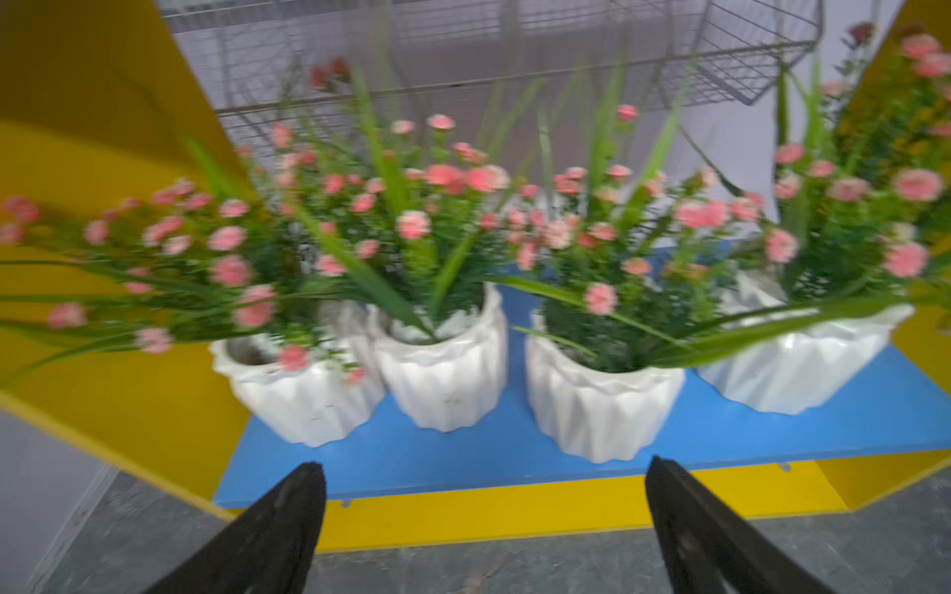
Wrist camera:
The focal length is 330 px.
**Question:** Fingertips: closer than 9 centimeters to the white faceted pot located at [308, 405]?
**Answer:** No.

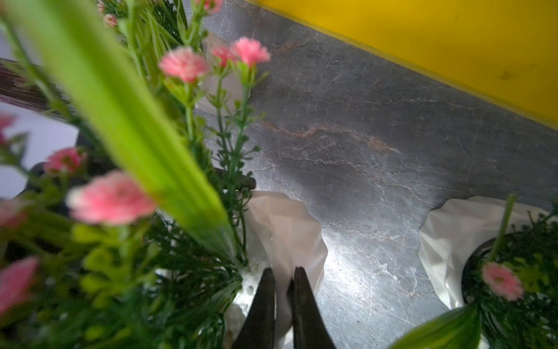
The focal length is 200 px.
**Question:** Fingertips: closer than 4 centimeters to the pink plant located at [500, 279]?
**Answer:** No.

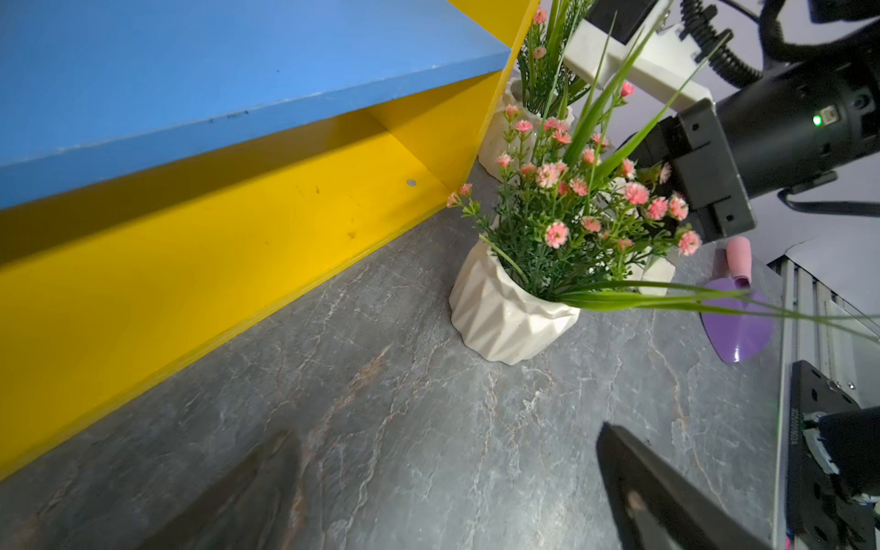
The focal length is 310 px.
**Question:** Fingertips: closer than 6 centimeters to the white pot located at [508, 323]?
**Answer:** No.

